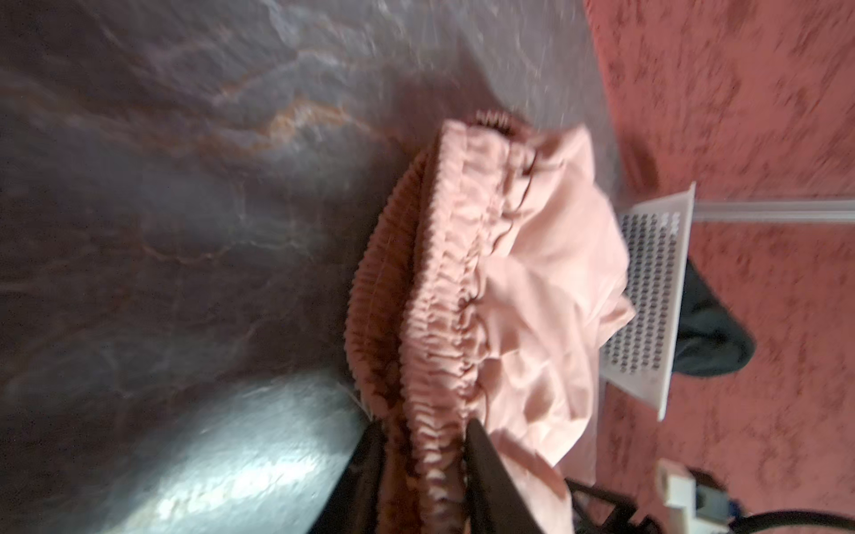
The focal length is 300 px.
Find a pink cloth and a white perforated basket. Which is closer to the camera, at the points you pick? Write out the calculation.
Pink cloth: at (488, 305), depth ≈ 14.6 cm
White perforated basket: at (637, 357), depth ≈ 47.7 cm
Depths: 14.6 < 47.7
Answer: pink cloth
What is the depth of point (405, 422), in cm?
8.3
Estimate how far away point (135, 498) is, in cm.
7.8
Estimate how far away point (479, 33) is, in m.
0.18
